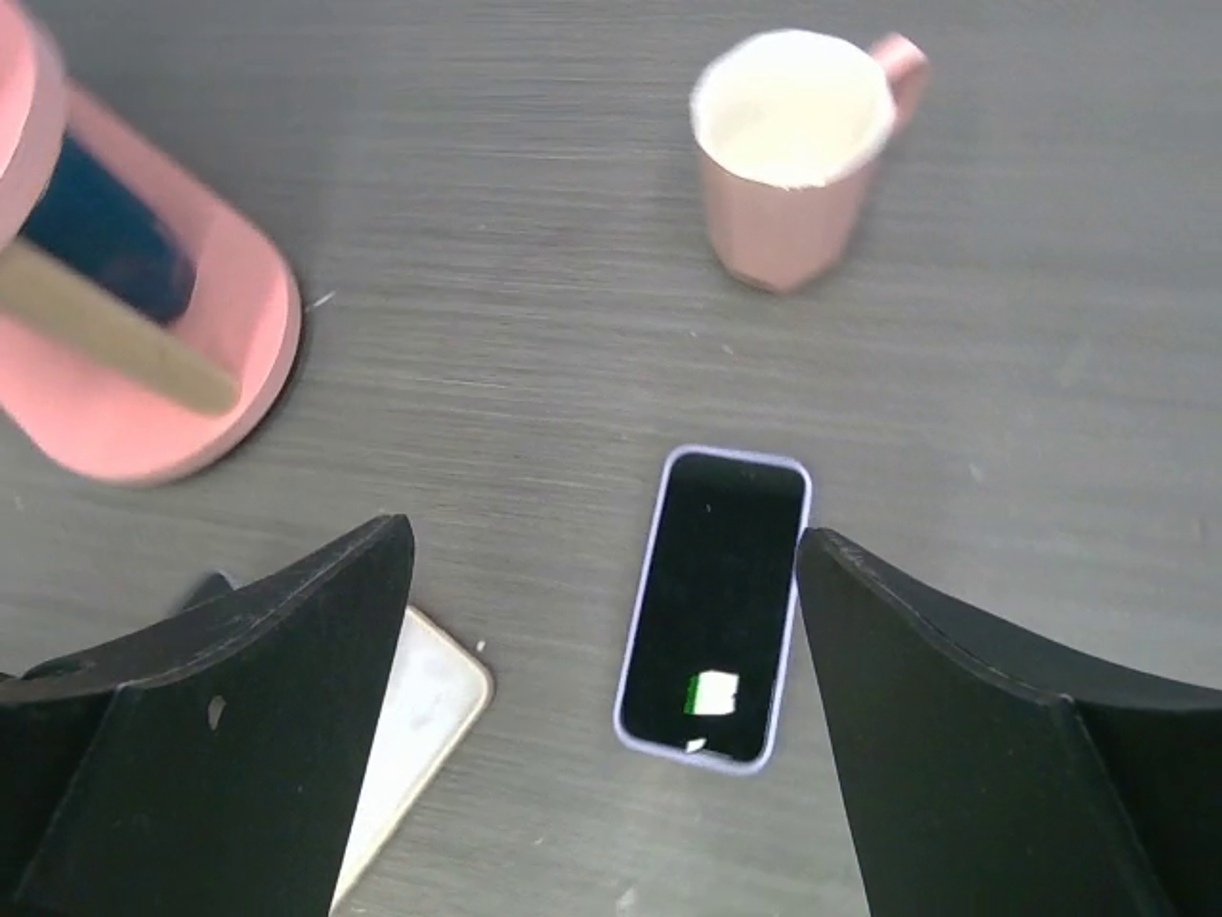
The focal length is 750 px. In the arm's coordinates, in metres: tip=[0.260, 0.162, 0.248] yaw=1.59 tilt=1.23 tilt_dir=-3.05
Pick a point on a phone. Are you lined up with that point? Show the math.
Phone: at (701, 679)
Spot straight below the gripper: (688, 653)
Offset right in the picture ≈ 0.006 m
Offset up in the picture ≈ -0.011 m
Picture right, in the arm's axes = (cos(yaw), sin(yaw)) = (cos(1.59), sin(1.59)) = (-0.019, 1.000)
Picture up, in the arm's axes = (-sin(yaw), cos(yaw)) = (-1.000, -0.019)
Move = offset right × picture right + offset up × picture up = 0.006 × (-0.019, 1.000) + (-0.011) × (-1.000, -0.019) = (0.011, 0.006) m
Target = tip + move = (0.260, 0.162) + (0.011, 0.006) = (0.271, 0.168) m
Distance to move = √(0.011² + 0.006²) = 0.013 m
Lined up (within 0.02 m)? 0.013 < 0.02, so yes
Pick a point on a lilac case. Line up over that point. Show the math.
Lilac case: at (697, 759)
Spot straight below the gripper: (688, 653)
Offset right in the picture ≈ 0.003 m
Offset up in the picture ≈ -0.047 m
Picture right, in the arm's axes = (cos(yaw), sin(yaw)) = (cos(1.59), sin(1.59)) = (-0.019, 1.000)
Picture up, in the arm's axes = (-sin(yaw), cos(yaw)) = (-1.000, -0.019)
Move = offset right × picture right + offset up × picture up = 0.003 × (-0.019, 1.000) + (-0.047) × (-1.000, -0.019) = (0.047, 0.004) m
Target = tip + move = (0.260, 0.162) + (0.047, 0.004) = (0.307, 0.166) m
Distance to move = √(0.047² + 0.004²) = 0.047 m
Already lined up (within 0.02 m)? 0.047 ≥ 0.02, so no
